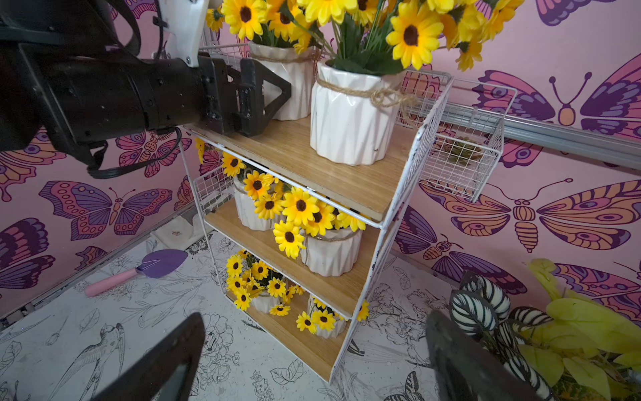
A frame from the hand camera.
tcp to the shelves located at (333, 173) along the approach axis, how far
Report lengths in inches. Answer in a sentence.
The gripper's remaining advance to be level with the shelves located at (333, 173) is 5.6 in.
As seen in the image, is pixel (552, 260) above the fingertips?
Yes.
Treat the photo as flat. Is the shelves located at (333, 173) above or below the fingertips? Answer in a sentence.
In the photo, the shelves located at (333, 173) is above the fingertips.
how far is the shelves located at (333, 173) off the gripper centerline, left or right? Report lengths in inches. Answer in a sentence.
Taken left-right from the claw, the shelves located at (333, 173) is located 0.6 in to the right.
